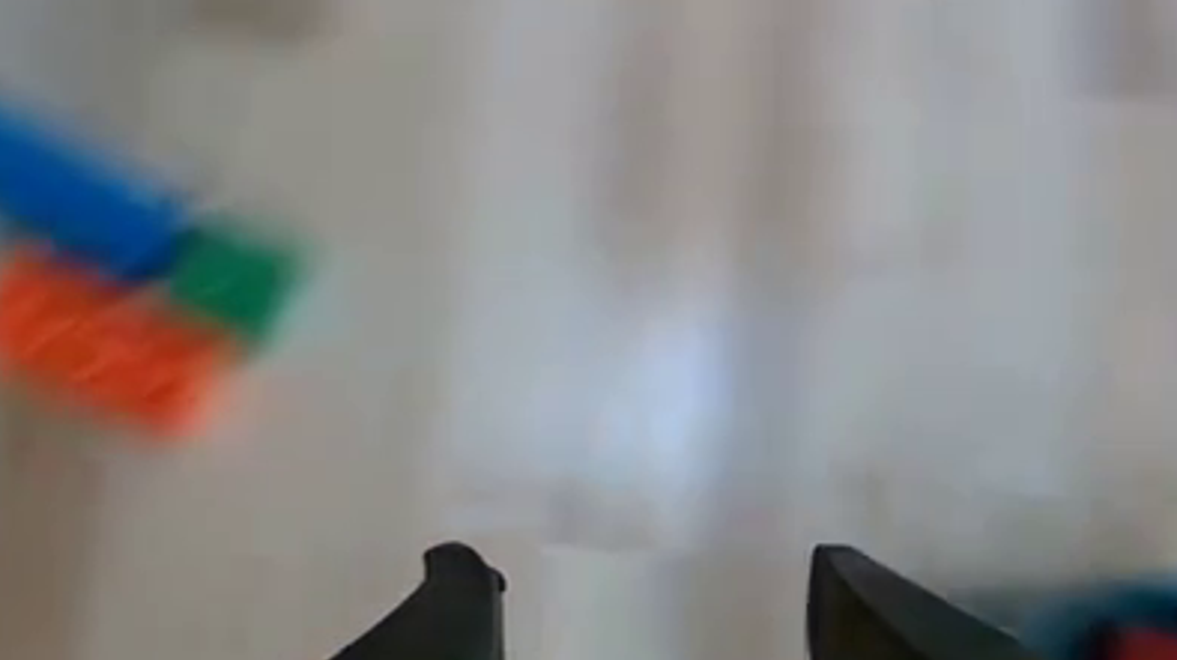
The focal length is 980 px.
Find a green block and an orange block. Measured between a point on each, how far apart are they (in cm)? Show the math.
Green block: at (237, 261), depth ≈ 27.0 cm
Orange block: at (73, 332), depth ≈ 26.2 cm
Offset across the image ≈ 4.7 cm
Depth offset = 27.0 - 26.2 = 0.8 cm
Total distance = √(offset across the image² + depth offset²) = √(4.7² + 0.8²) = 4.8 cm
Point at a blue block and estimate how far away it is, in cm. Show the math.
Pixel: (79, 198)
Edges: (27, 235), (79, 138)
Apparent span = √((79 - 27)² + (235 - 138)²) = 110 px
Actual span ≈ 3.1 cm
Distance from the camera = focal length × actual span / apparent span = 980 × 3.1 / 110 = 27.6 cm
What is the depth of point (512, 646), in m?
0.30
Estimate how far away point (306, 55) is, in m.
0.29
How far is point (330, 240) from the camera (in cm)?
29.4
